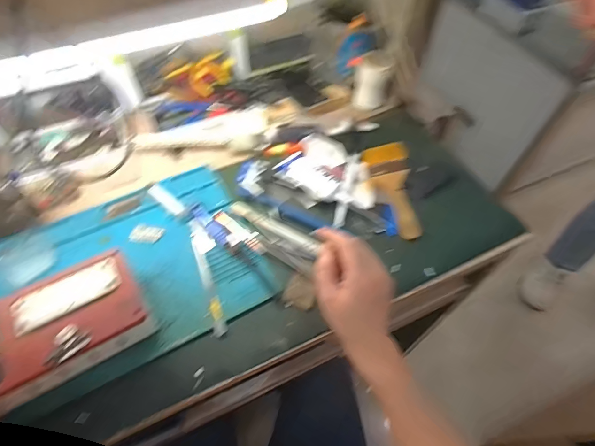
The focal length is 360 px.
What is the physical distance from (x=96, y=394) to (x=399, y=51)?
61.5cm

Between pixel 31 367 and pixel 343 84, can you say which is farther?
pixel 343 84

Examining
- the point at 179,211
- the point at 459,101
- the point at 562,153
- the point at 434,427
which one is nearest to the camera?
the point at 434,427

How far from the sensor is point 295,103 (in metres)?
0.62

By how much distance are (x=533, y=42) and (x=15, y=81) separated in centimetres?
123.2

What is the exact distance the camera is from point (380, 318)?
39.9 cm

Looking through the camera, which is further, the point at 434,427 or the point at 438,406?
the point at 438,406

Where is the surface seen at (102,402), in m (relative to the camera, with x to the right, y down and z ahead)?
(-0.208, 0.191, 0.379)

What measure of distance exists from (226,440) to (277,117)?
1.784ft

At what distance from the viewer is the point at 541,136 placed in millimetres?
1091

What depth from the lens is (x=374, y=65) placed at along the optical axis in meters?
0.60

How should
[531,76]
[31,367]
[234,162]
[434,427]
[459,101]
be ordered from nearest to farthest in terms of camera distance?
[31,367], [434,427], [234,162], [531,76], [459,101]

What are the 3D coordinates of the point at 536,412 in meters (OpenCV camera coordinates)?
(0.693, 0.550, 1.052)

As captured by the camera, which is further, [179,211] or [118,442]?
[179,211]

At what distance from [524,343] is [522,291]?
0.572 feet

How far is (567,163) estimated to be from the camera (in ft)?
5.32

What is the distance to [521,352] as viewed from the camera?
117.1 centimetres

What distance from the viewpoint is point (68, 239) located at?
48.7 cm

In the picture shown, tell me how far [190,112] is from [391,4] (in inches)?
14.26

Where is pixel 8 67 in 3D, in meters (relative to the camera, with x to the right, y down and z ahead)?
(-0.388, -0.209, 0.478)

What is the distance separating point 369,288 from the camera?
0.38 meters

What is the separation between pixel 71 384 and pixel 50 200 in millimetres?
276

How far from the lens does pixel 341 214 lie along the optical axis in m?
0.51
